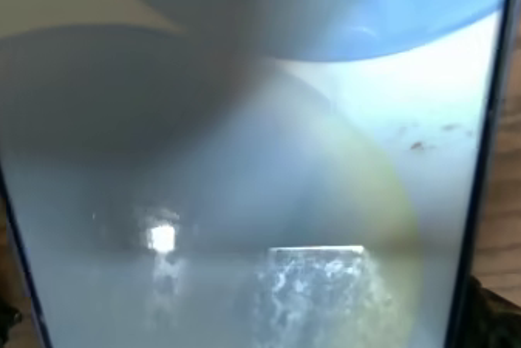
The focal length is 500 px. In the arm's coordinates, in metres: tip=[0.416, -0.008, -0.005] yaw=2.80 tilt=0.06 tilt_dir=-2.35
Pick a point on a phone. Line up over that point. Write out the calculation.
Phone: pixel (234, 42)
Where the gripper would land: (225, 308)
Offset right in the image ~ 0.001 m
Offset up in the image ~ 0.052 m
Image right, in the arm's axes = (cos(yaw), sin(yaw)) = (cos(2.80), sin(2.80)) = (-0.942, 0.335)
Image up, in the arm's axes = (-sin(yaw), cos(yaw)) = (-0.335, -0.942)
Move = offset right * image right + offset up * image up = 0.001 * (-0.942, 0.335) + 0.052 * (-0.335, -0.942) = (-0.018, -0.049) m
Goal = tip + move = (0.416, -0.008) + (-0.018, -0.049) = (0.398, -0.057) m
Length of the move = sqrt((-0.018)**2 + (-0.049)**2) = 0.052 m
Lined up already (within 0.02 m)? 0.052 >= 0.02, so no
